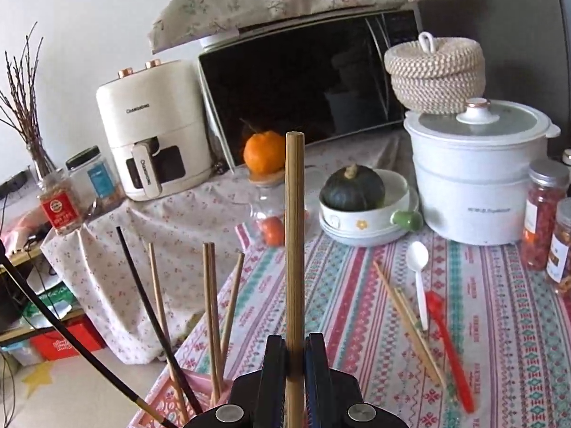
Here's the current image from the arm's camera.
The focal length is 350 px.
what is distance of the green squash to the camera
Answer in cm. 53.7 cm
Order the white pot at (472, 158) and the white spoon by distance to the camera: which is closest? The white pot
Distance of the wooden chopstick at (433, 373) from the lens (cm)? 34.0 cm
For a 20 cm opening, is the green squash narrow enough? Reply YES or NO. YES
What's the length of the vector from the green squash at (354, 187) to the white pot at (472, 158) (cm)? 19.5 cm
